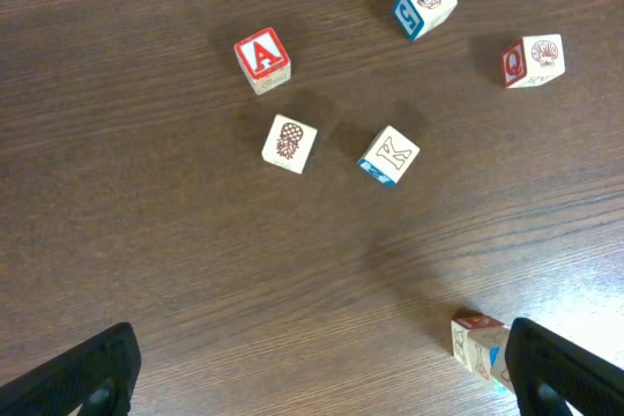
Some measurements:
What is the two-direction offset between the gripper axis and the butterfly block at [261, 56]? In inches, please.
It's 1.8 inches to the left and 2.1 inches up.
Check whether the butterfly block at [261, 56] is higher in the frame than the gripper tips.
Yes.
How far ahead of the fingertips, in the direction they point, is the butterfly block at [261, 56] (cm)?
It's 21.2 centimetres.
